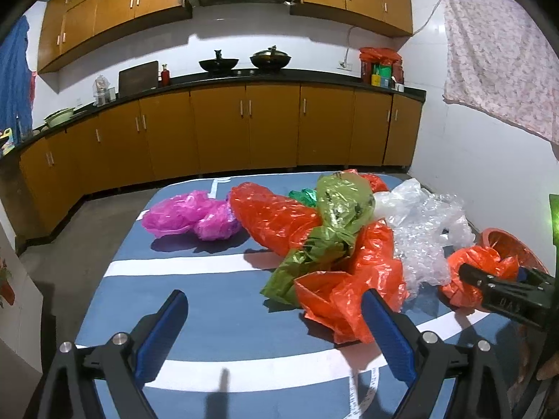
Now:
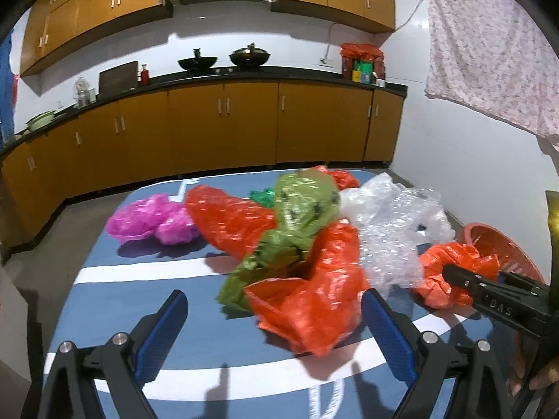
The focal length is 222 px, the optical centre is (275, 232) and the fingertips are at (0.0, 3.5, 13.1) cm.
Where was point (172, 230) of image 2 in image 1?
[212, 226]
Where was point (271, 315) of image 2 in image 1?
[319, 305]
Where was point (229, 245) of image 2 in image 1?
[273, 241]
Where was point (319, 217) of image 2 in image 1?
[359, 217]
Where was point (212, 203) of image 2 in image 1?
[258, 200]
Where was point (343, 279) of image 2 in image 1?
[387, 272]
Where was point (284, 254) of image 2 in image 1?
[333, 249]
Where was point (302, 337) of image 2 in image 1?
[352, 325]
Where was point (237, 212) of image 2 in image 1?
[281, 210]
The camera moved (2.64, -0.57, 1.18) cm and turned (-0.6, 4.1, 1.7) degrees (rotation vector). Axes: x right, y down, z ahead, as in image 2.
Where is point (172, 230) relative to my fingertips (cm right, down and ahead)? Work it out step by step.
Match in image 1: (212, 226)
Lens distortion: too large to triangulate
Estimated depth ≈ 23.5 cm
Right of the camera ≈ -11.9 cm
Down from the camera ≈ -0.3 cm
Offset = (right, down, depth) - fingertips = (-11.9, -0.3, 23.5) - (0.0, 3.5, 13.1) = (-11.9, -3.8, 10.4) cm
Would closing now pinch that exact spot? no
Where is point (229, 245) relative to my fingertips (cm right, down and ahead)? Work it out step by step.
Match in image 1: (273, 241)
Lens distortion: small
Without the rotation = (273, 241) rotated by (0.6, -4.1, -1.7) degrees = (257, 239)
Disparity in x = 257 - 229 = 28 px
Pixels from centre = 257 - 275 = -18 px
Depth = (focal length × move right - pixels from centre × move ahead) / disparity = (222 × 2.64 - (-18) × 1.18) / 28 = (586.08 - (-21.24)) / 28 = 607.32 / 28 = 21.7 cm
Right of the camera = (x - centre x) × depth / focal length = (229 - 275) × 21.7 / 222 = -4.5 cm
Down from the camera = (y - centre y) × depth / focal length = (245 - 232) × 21.7 / 222 = 1.3 cm
Offset = (right, down, depth) - fingertips = (-4.5, 1.3, 21.7) - (0.0, 3.5, 13.1) = (-4.5, -2.2, 8.6) cm
Would closing now pinch that exact spot? no
